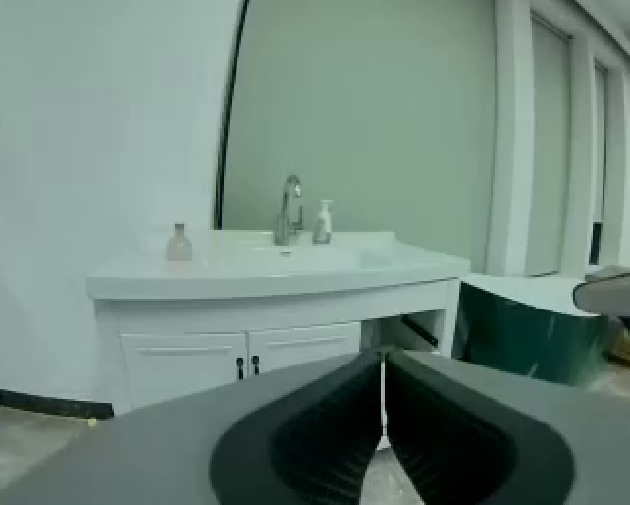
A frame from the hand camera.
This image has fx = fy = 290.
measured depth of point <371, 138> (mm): 1358
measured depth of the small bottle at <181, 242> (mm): 852
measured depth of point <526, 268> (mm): 1824
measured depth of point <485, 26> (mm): 1397
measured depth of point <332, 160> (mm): 1330
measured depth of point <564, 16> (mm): 1378
